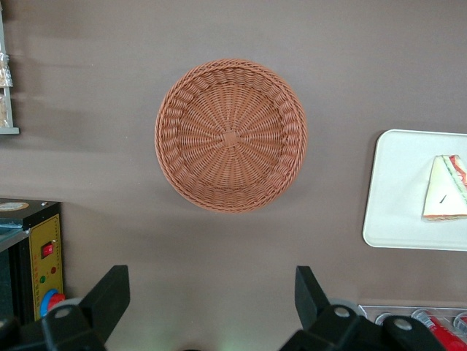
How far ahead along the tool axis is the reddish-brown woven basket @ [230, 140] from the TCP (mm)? 433mm
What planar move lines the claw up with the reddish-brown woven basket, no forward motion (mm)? Right by 5mm, up by 60mm
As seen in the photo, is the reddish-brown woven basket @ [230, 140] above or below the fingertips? Above
